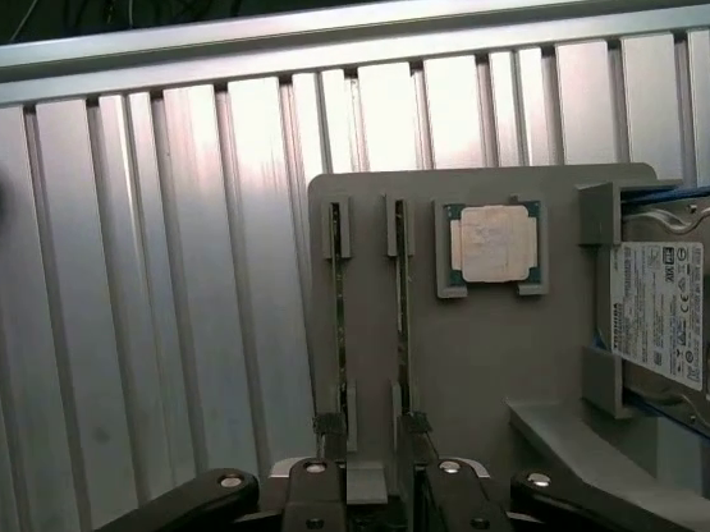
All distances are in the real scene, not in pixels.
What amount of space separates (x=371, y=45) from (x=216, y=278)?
0.168m

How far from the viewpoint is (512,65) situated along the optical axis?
0.995 feet

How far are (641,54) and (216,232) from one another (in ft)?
0.906

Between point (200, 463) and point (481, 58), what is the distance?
30.3cm

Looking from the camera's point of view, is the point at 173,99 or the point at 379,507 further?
the point at 173,99

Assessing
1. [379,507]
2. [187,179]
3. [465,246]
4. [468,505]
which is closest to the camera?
[468,505]

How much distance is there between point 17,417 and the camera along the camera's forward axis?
1.012 feet

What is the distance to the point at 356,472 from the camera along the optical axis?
0.968 ft

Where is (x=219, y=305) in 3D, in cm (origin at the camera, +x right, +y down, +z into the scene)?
(-8.3, 2.4, 30.6)

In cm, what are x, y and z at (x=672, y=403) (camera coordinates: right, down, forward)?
(14.3, 6.2, 22.7)

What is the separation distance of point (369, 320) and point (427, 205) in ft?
0.249

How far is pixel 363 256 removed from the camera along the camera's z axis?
29.7 cm

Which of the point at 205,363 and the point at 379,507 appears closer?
the point at 379,507

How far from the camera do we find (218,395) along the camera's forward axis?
30.8 cm

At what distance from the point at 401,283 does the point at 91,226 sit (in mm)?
192

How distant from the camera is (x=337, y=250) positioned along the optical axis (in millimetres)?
278

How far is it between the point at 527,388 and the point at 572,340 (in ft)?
0.126

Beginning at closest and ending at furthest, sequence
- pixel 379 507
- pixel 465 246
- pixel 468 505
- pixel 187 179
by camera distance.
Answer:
pixel 468 505, pixel 379 507, pixel 465 246, pixel 187 179

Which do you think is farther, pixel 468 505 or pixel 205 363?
pixel 205 363

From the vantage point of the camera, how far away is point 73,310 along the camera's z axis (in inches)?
12.06

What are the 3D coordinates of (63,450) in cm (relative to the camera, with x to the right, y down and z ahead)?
(-18.3, 11.6, 30.9)

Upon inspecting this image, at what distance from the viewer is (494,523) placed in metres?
0.084

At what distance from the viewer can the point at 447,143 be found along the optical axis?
11.93 inches
